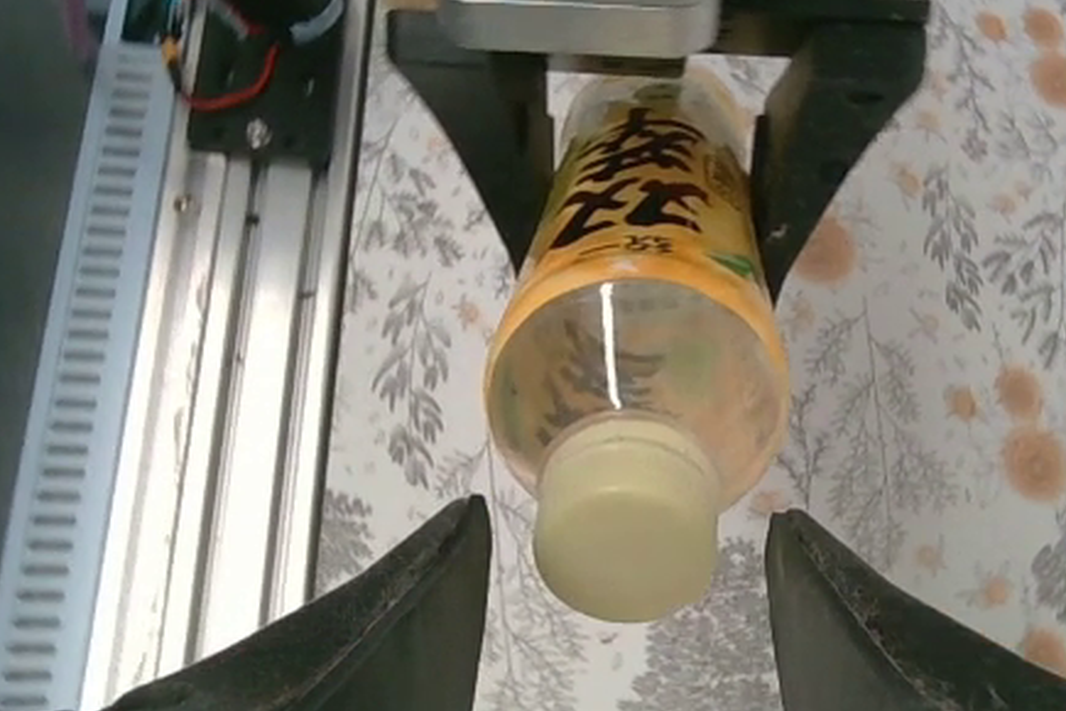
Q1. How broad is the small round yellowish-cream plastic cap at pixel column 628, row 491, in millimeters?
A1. 29mm

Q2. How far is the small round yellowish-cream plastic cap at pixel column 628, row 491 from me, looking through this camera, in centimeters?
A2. 15.2cm

